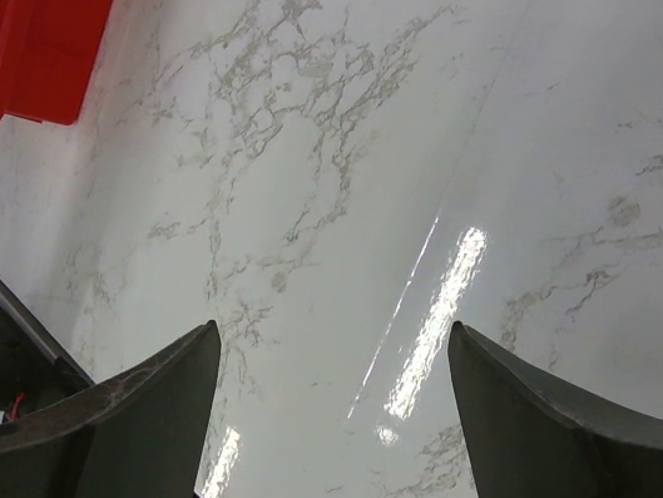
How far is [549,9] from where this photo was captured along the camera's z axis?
0.235 metres

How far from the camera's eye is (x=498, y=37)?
0.248 m

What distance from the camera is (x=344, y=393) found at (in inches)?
11.08

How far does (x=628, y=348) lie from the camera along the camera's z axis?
0.672 feet

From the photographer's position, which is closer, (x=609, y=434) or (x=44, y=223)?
(x=609, y=434)

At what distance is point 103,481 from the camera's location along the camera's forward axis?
76 mm

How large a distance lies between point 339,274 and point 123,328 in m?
0.214

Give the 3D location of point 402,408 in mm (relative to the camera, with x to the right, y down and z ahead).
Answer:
(39, 86, 260)

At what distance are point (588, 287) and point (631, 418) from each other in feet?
0.504

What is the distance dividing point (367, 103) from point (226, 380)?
0.667ft

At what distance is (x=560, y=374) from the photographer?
0.718 feet

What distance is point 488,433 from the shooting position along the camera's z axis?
0.110m

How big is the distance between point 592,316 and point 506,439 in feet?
0.462

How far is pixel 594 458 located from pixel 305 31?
0.308 meters

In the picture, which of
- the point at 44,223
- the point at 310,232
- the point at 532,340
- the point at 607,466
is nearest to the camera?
the point at 607,466

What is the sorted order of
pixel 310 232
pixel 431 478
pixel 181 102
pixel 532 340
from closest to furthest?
pixel 532 340, pixel 431 478, pixel 310 232, pixel 181 102

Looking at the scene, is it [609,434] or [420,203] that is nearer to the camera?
[609,434]

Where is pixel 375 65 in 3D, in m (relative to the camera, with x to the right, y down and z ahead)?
(0.025, -0.106, 0.287)

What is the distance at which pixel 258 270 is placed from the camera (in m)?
0.324

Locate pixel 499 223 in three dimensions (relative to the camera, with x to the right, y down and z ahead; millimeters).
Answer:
(83, -12, 240)

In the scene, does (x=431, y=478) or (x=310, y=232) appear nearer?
(x=431, y=478)

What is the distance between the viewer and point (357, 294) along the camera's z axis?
0.281 metres

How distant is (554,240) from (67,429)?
0.693 ft
